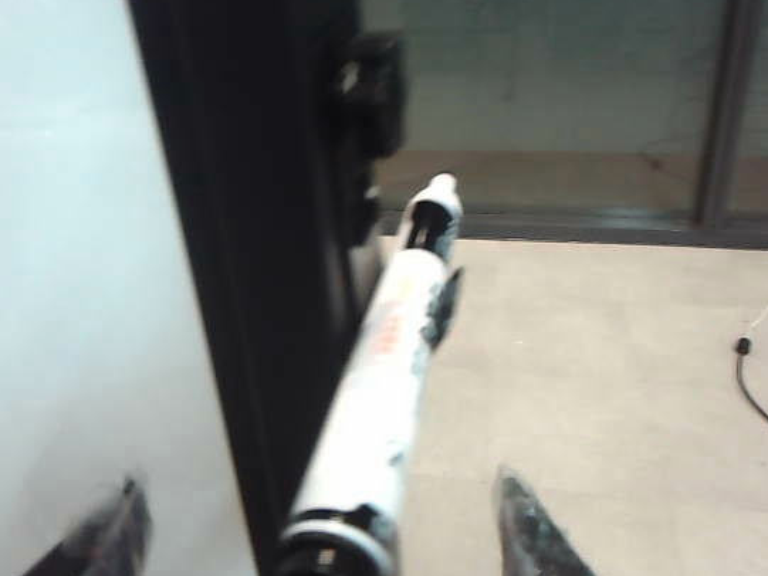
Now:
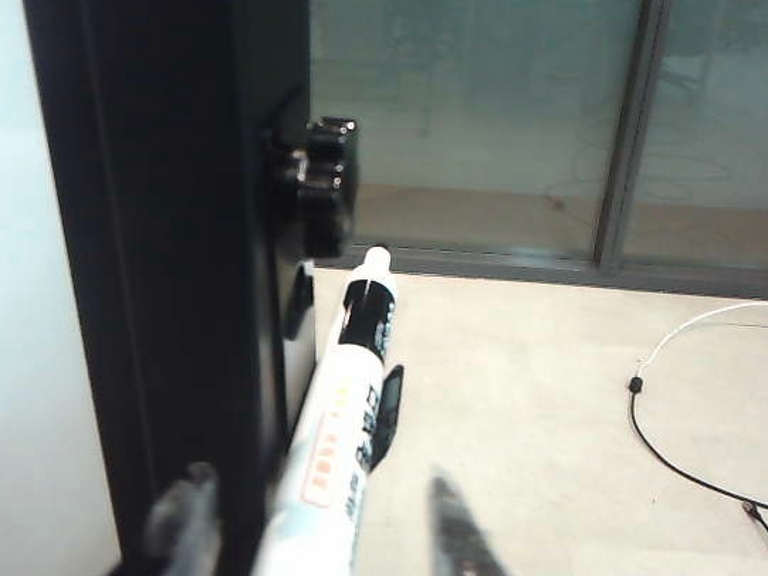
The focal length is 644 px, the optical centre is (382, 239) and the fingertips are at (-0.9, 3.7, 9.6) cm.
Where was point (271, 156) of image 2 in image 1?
[323, 66]
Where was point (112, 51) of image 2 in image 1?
out of view
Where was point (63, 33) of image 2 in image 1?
out of view
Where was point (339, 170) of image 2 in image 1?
[385, 77]
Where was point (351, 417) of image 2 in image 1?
[415, 304]
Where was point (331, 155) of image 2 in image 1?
[377, 65]
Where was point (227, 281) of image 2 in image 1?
[294, 181]
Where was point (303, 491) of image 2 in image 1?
[372, 355]
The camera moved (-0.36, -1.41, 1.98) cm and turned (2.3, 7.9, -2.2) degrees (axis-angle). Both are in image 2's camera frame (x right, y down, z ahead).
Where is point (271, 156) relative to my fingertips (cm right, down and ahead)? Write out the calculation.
Same point in image 1: (323, 66)
Lens distortion: small
Corrected for the turn = (323, 66) rotated by (-2.3, -7.9, 2.2) degrees = (239, 86)
Disparity in y = 86 - 156 = -70 px
Pixels from centre = 86 - 239 = -153 px
Depth = (focal length × move down - pixels from centre × move ahead) / disparity = (644 × (-1.41) - (-153) × 1.98) / (-70) = (-908.04 - (-302.94)) / (-70) = -605.1 / (-70) = 8.6 cm
Right of the camera = (x - centre x) × depth / focal length = (271 - 382) × 8.6 / 644 = -1.5 cm
Down from the camera = (y - centre y) × depth / focal length = (156 - 239) × 8.6 / 644 = -1.1 cm
From the fingertips = (right, down, depth) - fingertips = (-1.5, -1.1, 8.6) - (-0.9, 3.7, 9.6) = (-0.6, -4.8, -1.0) cm
If I closed now, would that point be between the fingertips? no
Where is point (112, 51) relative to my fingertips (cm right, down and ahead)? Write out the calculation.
Same point in image 1: out of view, so can't triangulate
Depth ≈ 8.3 cm
Right of the camera = (x - centre x) × depth / focal length = (112 - 382) × 8.3 / 644 = -3.5 cm
Down from the camera = (y - centre y) × depth / focal length = (51 - 239) × 8.3 / 644 = -2.4 cm
From the fingertips = (right, down, depth) - fingertips = (-3.5, -2.4, 8.3) - (-0.9, 3.7, 9.6) = (-2.6, -6.1, -1.3) cm
If I closed now, would that point be between the fingertips? no
